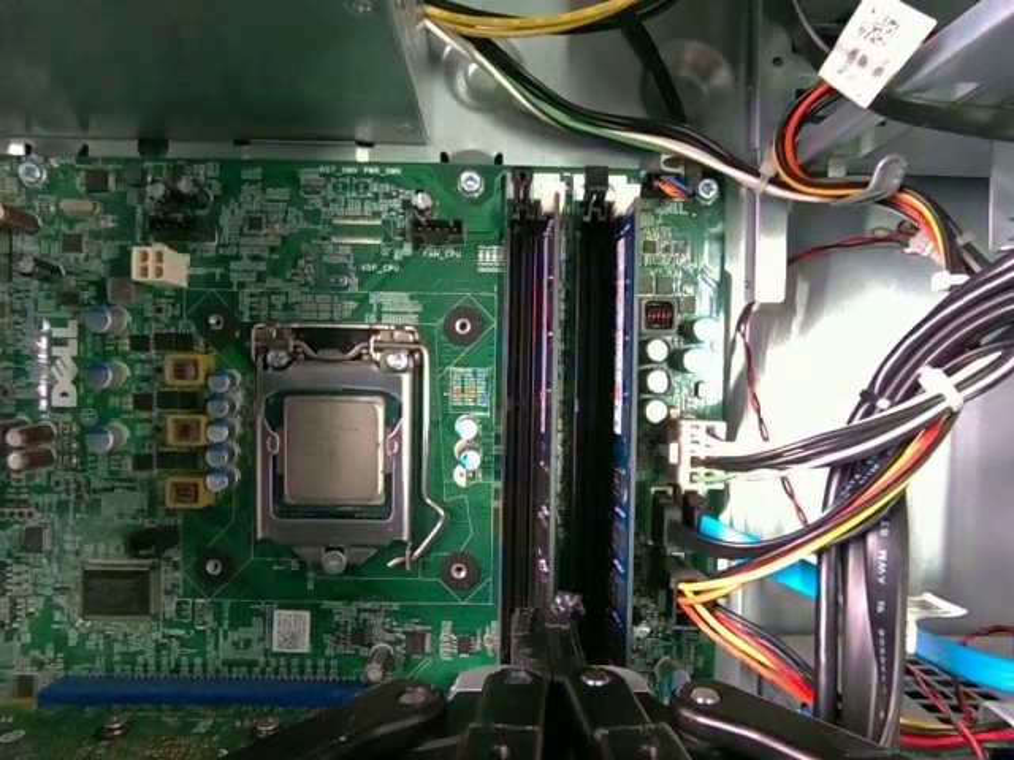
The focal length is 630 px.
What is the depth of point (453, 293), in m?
0.192
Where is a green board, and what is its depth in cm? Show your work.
Pixel: (287, 241)
Endpoints: (251, 162), (251, 675)
Size in pixels = 675 − 162 = 513 px
Physical size ≈ 15.7 cm
Depth = focal length × physical size / size in pixels = 630 × 15.7 / 513 = 19.3 cm
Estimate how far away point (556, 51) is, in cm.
20.2
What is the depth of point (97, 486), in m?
0.190
